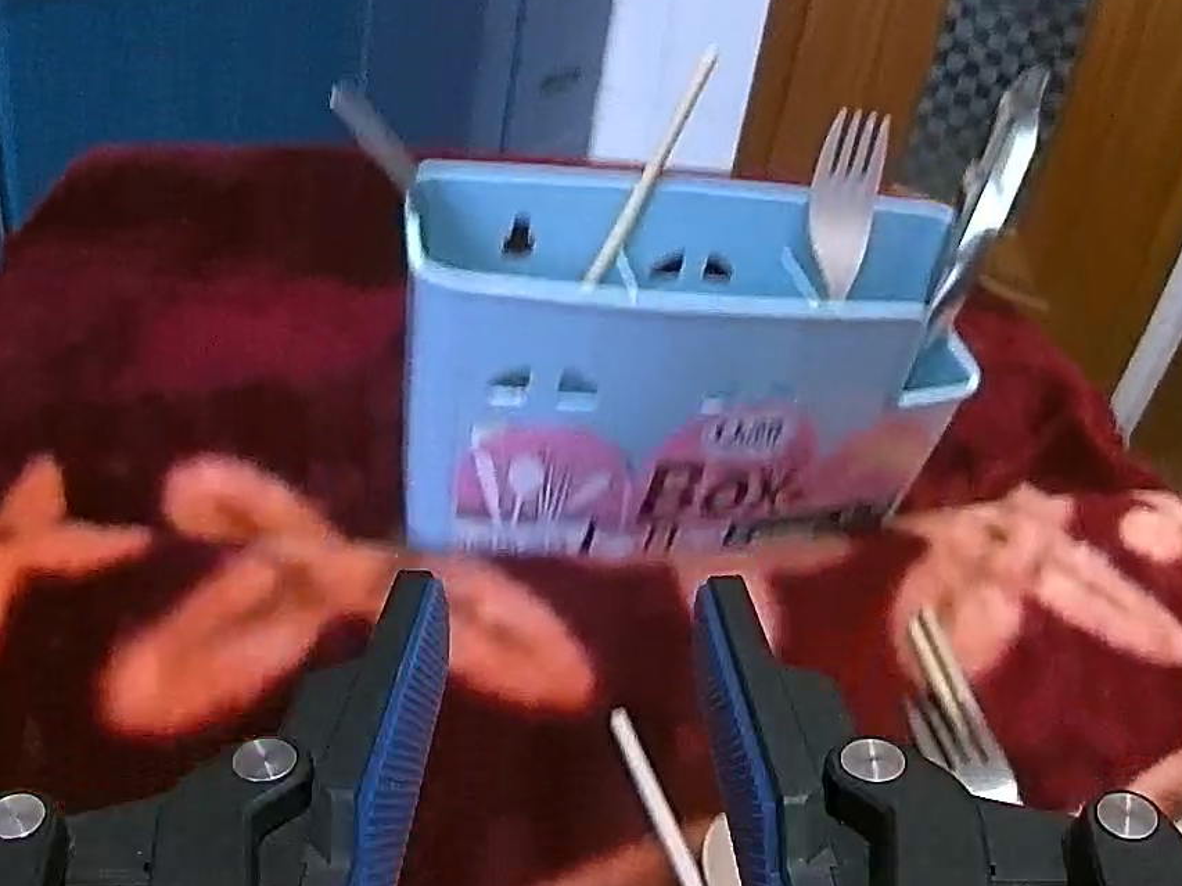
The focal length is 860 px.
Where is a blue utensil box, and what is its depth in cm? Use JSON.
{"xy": [685, 405], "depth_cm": 23.9}
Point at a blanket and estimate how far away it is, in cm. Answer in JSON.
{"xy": [139, 499], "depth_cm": 27.6}
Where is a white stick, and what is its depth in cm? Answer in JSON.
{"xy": [632, 211], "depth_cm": 26.0}
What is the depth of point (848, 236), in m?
0.280
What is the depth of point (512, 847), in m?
0.185
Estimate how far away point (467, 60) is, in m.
1.113
